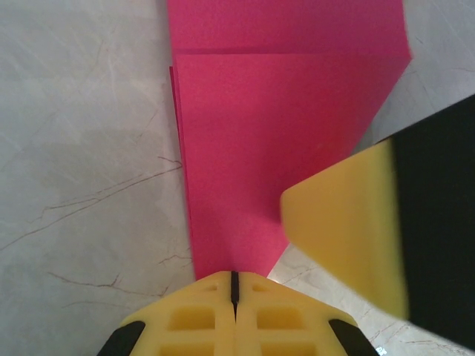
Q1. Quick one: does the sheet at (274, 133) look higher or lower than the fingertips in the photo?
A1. higher

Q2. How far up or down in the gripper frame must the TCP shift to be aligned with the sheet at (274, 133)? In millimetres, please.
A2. 44 mm up

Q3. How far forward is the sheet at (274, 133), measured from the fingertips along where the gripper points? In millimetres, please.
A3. approximately 23 mm

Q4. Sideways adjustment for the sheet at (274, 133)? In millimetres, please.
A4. 13 mm right

